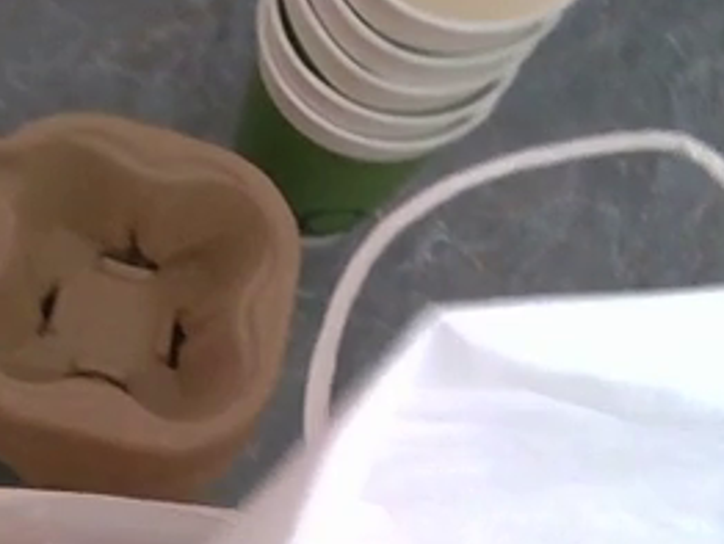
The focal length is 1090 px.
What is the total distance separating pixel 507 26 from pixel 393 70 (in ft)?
0.114

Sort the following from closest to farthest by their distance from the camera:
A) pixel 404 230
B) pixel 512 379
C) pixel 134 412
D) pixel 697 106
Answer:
pixel 512 379 < pixel 134 412 < pixel 404 230 < pixel 697 106

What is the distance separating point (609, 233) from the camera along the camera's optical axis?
527 millimetres

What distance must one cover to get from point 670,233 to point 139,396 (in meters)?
0.286

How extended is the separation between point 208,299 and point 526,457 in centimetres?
24.2

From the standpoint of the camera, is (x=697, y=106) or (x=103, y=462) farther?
(x=697, y=106)

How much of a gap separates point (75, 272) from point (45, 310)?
1.7 cm

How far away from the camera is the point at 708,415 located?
0.141 metres

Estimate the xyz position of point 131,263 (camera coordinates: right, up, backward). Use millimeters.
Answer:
(-79, 3, -370)

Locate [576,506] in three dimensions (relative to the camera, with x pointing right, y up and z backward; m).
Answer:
(0.027, -0.030, -0.140)

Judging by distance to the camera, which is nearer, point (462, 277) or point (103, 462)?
point (103, 462)

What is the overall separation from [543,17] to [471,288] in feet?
0.597

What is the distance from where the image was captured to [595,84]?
55.8cm

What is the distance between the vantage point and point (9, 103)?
45.6cm

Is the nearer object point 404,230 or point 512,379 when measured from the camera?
point 512,379

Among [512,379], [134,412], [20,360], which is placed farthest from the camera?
[20,360]

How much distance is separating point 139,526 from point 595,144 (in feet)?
1.325

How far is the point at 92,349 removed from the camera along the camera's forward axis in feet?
1.168

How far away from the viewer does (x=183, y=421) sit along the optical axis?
31.8cm

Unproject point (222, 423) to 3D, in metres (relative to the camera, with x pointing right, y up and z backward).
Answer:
(-0.041, -0.045, -0.318)

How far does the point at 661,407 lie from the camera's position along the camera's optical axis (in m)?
0.136

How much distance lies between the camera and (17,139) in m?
0.336

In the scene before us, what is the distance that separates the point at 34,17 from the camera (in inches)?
18.75
